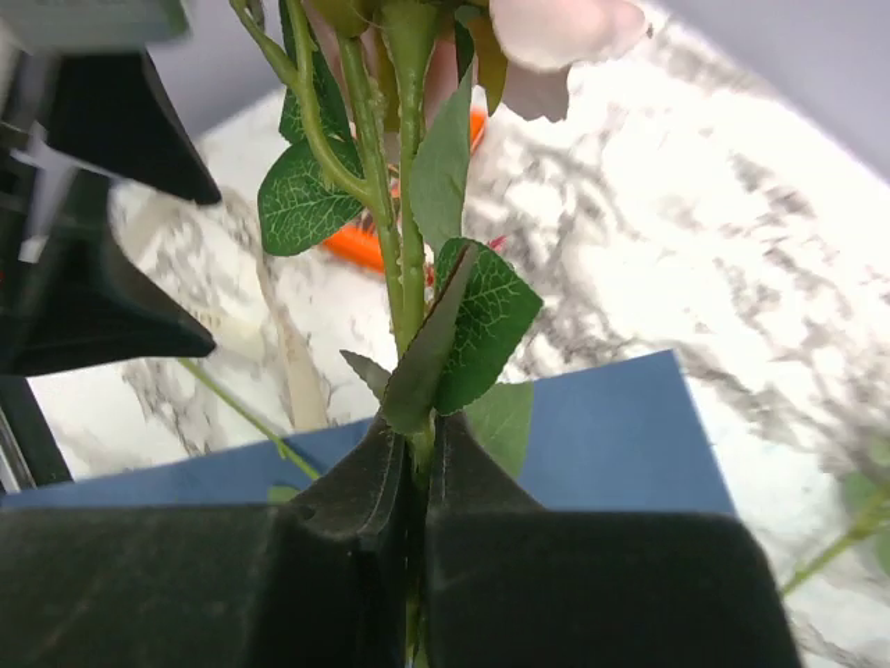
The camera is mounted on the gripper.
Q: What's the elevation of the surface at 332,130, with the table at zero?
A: Its height is 332 millimeters.
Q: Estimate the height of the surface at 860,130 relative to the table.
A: It's 20 millimeters up.
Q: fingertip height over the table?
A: The drop is 283 millimeters.
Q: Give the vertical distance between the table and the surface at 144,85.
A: It's 261 millimeters up.
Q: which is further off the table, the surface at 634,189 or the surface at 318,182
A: The surface at 318,182 is higher.
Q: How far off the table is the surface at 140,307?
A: It's 257 millimeters up.
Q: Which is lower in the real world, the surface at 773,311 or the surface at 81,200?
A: The surface at 773,311 is lower.
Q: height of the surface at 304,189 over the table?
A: It's 320 millimeters up.
